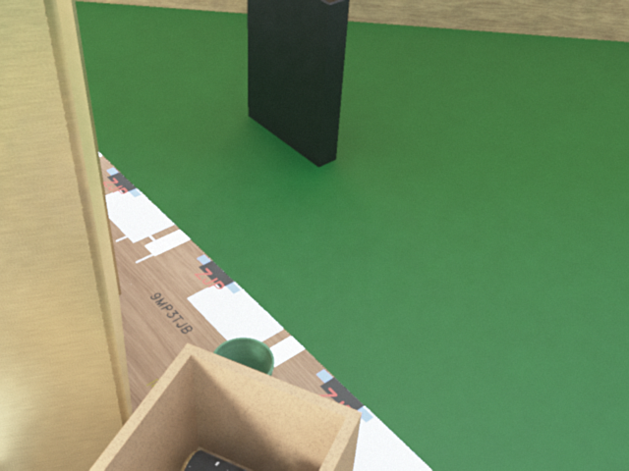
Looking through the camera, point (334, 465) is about 72 centimetres away.
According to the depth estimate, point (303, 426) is 80 centimetres from the camera.
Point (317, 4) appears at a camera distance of 219 centimetres.
